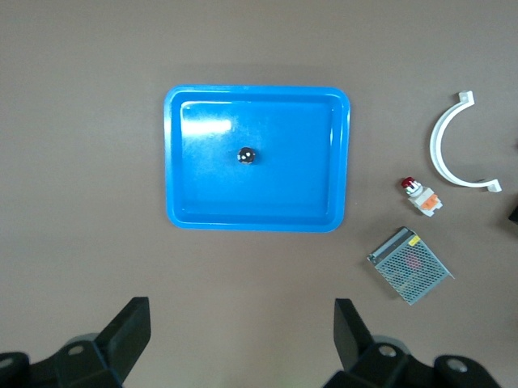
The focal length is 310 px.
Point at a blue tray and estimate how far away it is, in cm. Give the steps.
Location: (292, 127)
Edges: (165, 156), (346, 160)
Apparent size = √((346 − 165)² + (160 − 156)²) = 181 px
Physical size ≈ 33.5 cm
Depth = focal length × physical size ÷ apparent size = 310 × 33.5 ÷ 181 = 57.4 cm
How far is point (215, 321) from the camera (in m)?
0.658
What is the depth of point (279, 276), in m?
0.641
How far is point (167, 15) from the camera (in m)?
0.567
